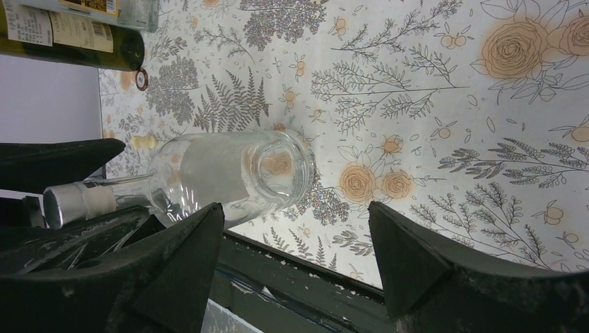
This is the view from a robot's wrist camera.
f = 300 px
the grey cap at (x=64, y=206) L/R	left
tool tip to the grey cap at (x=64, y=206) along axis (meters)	0.015
